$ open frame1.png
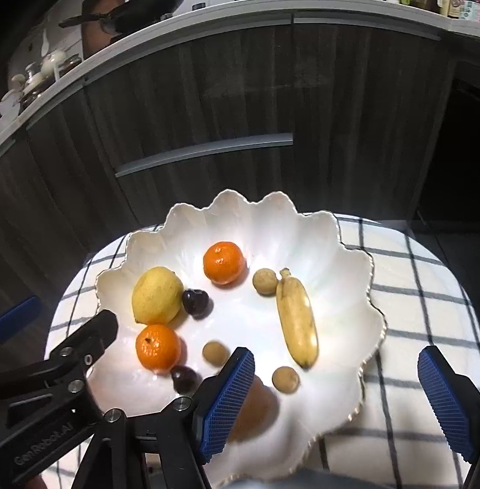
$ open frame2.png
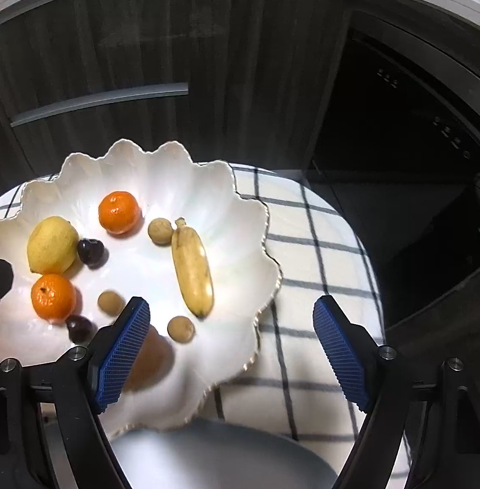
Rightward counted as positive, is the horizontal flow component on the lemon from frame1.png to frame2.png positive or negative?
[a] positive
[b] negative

b

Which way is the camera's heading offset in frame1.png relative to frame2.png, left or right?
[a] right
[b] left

b

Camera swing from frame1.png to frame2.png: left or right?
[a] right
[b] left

a

